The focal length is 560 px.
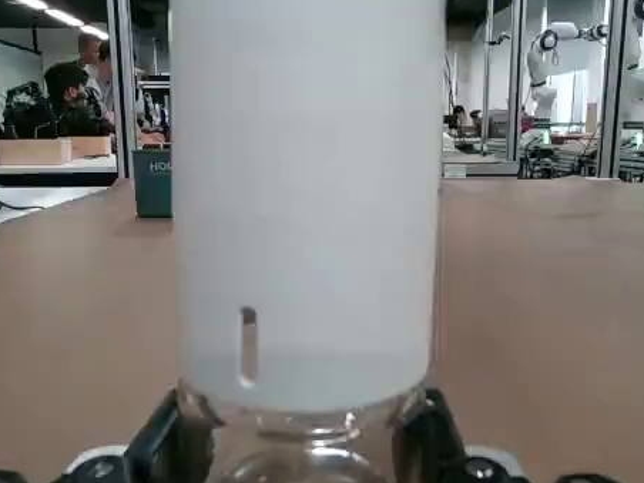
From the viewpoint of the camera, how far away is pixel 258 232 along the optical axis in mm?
104

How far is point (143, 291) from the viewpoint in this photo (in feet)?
1.50

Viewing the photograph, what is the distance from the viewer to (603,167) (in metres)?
1.42

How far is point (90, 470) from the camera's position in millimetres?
105

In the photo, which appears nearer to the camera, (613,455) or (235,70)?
(235,70)

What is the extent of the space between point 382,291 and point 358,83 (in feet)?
0.13

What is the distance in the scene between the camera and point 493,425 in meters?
0.25

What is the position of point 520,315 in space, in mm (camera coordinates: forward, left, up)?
(387, -140, -52)

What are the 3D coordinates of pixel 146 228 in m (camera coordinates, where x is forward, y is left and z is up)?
(0.738, 0.233, 0.017)

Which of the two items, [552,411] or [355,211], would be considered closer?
[355,211]

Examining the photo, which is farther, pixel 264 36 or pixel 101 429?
pixel 101 429

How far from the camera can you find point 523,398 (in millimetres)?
270

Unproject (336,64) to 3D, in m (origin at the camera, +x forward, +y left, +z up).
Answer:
(0.097, -0.003, 0.031)

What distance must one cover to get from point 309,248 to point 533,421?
193 millimetres

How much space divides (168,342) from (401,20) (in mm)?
291

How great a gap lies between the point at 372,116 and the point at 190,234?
0.04 metres

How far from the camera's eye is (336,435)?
11.3cm

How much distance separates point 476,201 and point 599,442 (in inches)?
30.58

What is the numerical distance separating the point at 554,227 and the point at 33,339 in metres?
0.62

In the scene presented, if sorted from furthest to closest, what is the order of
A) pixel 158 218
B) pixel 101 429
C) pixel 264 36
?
1. pixel 158 218
2. pixel 101 429
3. pixel 264 36

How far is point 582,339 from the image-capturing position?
0.34 m

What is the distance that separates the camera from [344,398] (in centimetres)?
11.0

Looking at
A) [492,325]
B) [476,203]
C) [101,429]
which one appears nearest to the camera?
[101,429]
